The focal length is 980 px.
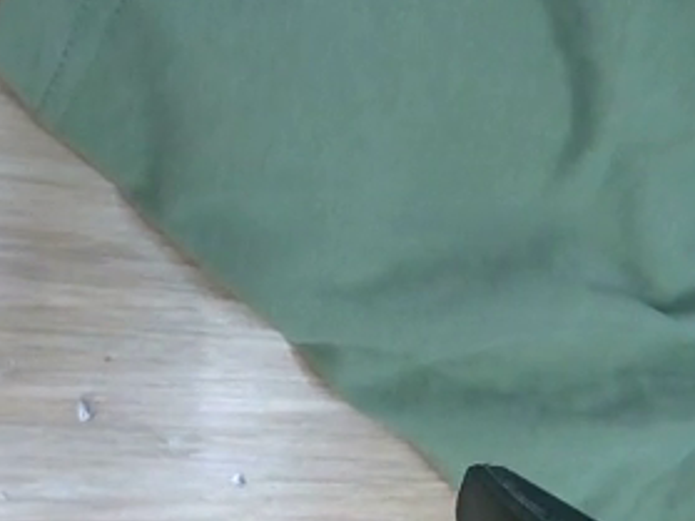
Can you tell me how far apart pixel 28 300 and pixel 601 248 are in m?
0.154

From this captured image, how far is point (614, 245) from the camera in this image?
0.279 m

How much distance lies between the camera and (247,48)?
0.220 m

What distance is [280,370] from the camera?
0.814 feet

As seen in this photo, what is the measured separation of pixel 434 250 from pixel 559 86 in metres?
0.051

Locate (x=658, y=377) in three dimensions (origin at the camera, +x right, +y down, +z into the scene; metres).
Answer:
(0.090, 0.035, 0.294)

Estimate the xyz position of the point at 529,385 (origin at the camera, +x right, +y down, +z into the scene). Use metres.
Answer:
(0.050, 0.035, 0.277)

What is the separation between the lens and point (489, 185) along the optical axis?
255 mm

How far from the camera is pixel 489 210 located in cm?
25.7

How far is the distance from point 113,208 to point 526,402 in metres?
0.126

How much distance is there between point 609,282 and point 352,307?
82 mm

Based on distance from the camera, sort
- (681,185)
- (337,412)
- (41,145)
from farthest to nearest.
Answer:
(681,185) → (337,412) → (41,145)

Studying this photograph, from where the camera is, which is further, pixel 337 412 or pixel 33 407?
pixel 337 412

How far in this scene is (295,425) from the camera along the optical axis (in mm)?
252

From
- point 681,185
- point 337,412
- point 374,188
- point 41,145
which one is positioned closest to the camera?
point 41,145

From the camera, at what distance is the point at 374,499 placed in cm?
26.6

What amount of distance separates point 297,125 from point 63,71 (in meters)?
0.053

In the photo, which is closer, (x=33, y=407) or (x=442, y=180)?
(x=33, y=407)

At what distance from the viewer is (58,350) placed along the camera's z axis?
0.722ft

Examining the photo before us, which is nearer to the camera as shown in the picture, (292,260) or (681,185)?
(292,260)

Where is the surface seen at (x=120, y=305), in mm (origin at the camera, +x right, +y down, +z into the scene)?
(-53, 11, 226)

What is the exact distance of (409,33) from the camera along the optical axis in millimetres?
237
